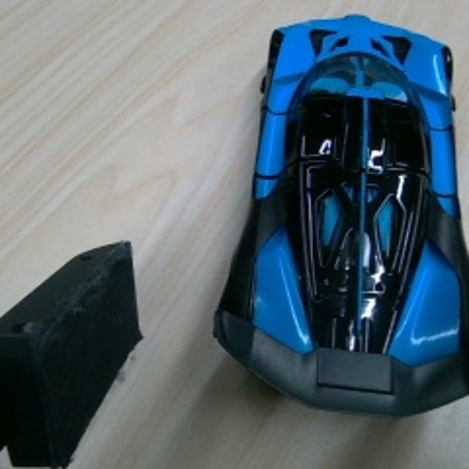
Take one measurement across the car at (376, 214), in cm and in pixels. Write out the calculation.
Real span ≈ 6.4 cm
Opposite edges: (241, 237), (458, 201)
Span in the image = sqrt((458 - 241)^2 + (237 - 201)^2) = 220 px
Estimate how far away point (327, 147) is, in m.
0.12
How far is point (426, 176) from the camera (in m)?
0.12
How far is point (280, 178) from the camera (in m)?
0.12
